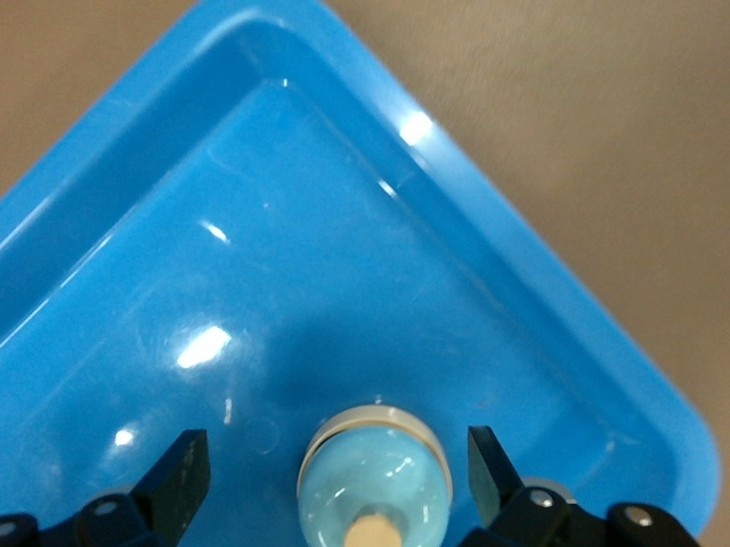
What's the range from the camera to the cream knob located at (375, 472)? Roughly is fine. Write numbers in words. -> Sixteen centimetres
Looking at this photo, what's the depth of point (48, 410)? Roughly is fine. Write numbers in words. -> Nineteen centimetres
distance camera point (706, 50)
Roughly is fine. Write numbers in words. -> Eighteen centimetres
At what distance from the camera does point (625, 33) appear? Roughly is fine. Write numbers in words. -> Eighteen centimetres
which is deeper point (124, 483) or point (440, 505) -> Point (124, 483)
